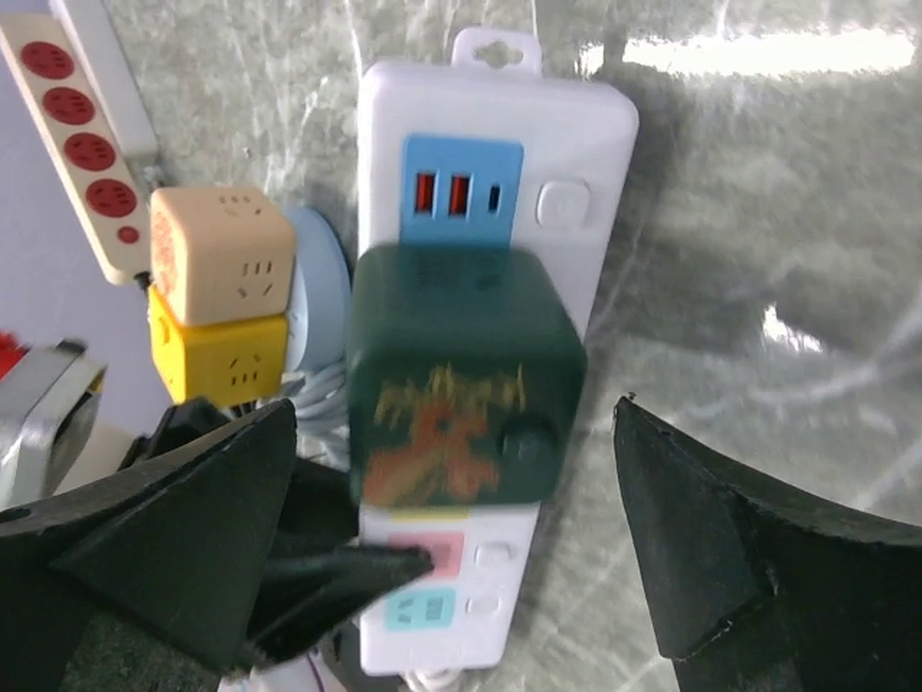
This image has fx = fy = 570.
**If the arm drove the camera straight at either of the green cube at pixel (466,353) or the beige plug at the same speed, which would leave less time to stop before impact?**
The green cube.

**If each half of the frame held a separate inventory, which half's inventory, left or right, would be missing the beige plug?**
Right.

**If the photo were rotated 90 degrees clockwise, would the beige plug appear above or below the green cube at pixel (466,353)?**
Above.

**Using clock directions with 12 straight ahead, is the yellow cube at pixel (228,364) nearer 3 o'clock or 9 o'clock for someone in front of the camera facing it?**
3 o'clock.

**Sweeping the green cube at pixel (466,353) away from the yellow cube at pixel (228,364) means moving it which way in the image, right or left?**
Right.

